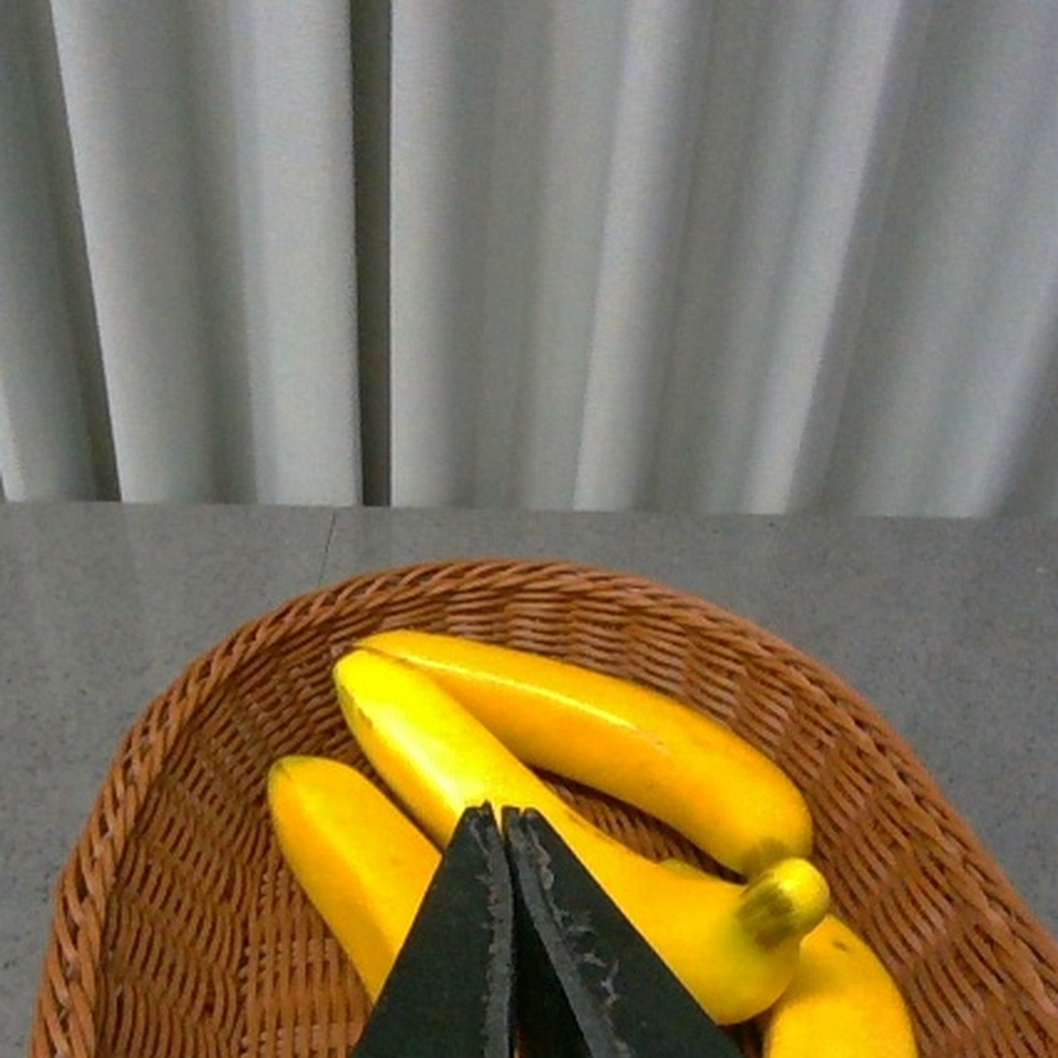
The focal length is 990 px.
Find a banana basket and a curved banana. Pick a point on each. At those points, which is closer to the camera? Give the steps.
Banana basket: pixel (199, 1017), depth: about 28.7 cm
Curved banana: pixel (574, 721), depth: about 36.5 cm
Compare the depths: 28.7 < 36.5
Answer: banana basket
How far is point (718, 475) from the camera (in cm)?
65.0
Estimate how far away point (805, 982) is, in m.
0.27
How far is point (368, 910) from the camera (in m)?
0.29
